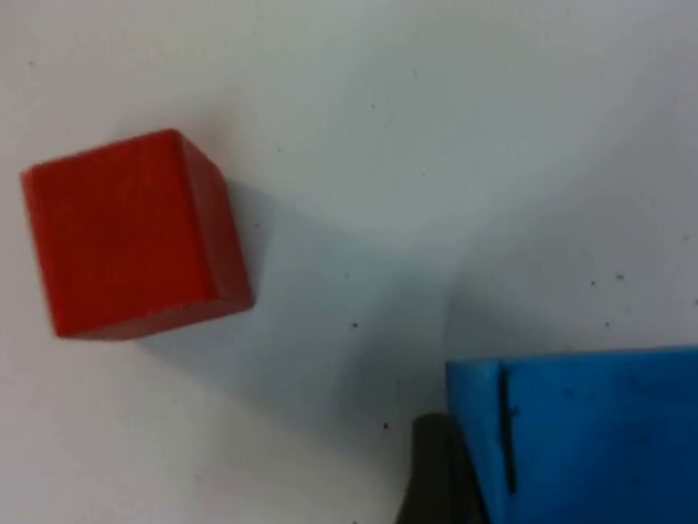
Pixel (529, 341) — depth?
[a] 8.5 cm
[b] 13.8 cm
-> [b]
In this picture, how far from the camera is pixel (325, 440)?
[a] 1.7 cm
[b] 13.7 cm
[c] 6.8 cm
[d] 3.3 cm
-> [b]
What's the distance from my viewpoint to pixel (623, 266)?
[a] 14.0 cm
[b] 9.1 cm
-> [a]
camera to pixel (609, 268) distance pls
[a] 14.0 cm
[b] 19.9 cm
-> [a]
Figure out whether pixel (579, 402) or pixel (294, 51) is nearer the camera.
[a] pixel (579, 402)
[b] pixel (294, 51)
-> [a]
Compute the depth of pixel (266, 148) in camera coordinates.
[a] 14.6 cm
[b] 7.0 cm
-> [a]
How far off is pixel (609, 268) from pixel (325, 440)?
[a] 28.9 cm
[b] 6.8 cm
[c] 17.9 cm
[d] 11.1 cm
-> [b]
